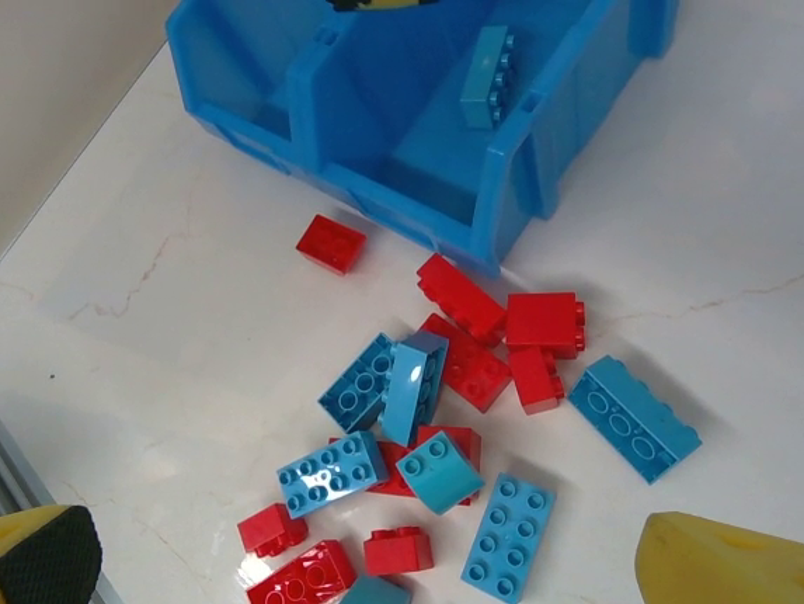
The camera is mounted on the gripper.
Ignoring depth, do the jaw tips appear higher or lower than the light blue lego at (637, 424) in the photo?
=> lower
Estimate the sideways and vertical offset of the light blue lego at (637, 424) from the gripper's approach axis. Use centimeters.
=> 15 centimeters right, 10 centimeters down
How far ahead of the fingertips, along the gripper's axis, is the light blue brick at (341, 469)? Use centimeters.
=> 19 centimeters
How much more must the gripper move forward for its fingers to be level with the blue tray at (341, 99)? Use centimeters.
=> 34 centimeters
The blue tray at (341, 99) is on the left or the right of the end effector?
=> left
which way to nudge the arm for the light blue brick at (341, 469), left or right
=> left
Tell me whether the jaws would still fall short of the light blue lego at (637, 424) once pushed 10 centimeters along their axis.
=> yes
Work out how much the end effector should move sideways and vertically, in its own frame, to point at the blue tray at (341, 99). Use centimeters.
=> 1 centimeter left, 5 centimeters up
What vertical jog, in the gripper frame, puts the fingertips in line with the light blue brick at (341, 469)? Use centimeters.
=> 14 centimeters down
